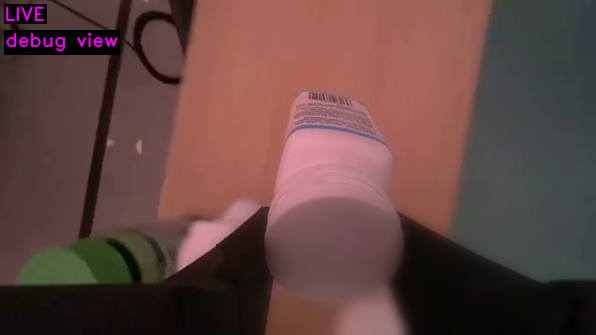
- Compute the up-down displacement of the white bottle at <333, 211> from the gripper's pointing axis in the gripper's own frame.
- 0.8 in up.
